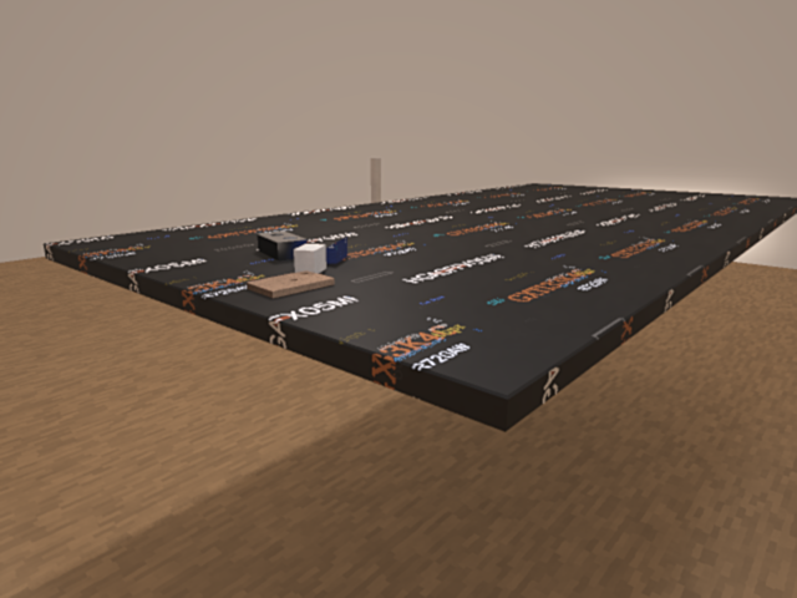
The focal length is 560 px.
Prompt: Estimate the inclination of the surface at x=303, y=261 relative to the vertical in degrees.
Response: 0

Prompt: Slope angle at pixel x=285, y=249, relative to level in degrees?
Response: 90

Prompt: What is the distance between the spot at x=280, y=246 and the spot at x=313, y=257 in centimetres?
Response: 11.8

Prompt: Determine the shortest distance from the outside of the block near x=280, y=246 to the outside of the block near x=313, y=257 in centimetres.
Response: 6.7

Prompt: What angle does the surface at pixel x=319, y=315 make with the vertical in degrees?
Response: 90

